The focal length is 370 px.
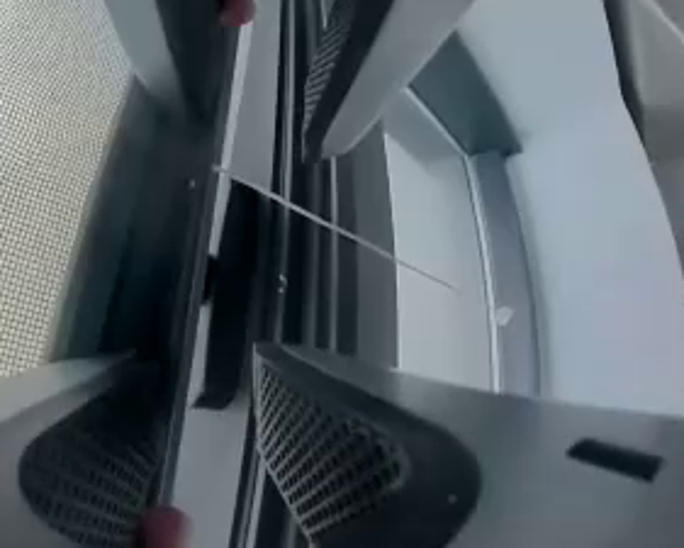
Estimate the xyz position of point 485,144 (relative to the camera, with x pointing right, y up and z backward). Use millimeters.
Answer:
(342, 276, -842)

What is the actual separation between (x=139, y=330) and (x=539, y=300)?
82.3cm

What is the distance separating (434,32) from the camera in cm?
8.5

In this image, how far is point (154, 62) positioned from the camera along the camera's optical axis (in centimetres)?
9.0

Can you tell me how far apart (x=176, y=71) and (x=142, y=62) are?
0.012m

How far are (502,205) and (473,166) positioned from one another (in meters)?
0.113

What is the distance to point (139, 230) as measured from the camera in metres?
0.096

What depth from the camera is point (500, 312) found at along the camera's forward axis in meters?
0.769

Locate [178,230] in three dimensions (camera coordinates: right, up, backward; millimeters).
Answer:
(-49, 12, -104)

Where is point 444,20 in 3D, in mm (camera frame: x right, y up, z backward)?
(30, 60, -82)

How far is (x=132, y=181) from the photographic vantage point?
3.67 inches

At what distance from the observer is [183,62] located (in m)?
0.095

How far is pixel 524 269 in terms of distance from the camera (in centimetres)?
77.5

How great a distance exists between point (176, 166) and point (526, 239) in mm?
846

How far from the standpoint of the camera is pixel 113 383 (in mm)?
74

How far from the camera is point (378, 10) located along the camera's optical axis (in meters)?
0.081
